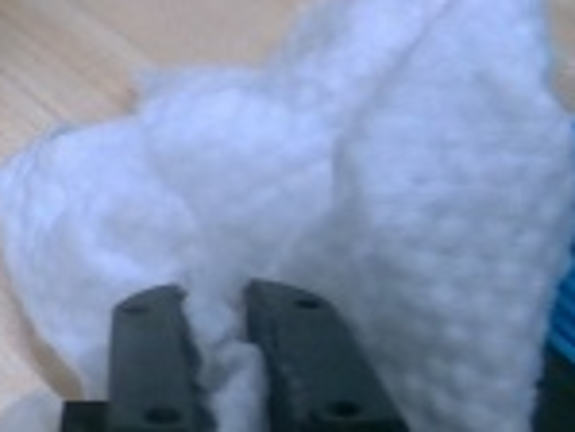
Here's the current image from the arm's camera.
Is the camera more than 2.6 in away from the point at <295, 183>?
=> Yes.
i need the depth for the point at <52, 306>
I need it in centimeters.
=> 9.9 cm.
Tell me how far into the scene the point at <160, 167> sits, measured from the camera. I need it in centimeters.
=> 10.9 cm.
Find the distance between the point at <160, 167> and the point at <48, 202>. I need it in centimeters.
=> 1.5 cm.
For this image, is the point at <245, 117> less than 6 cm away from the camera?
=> No.
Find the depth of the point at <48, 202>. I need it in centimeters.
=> 10.4 cm.
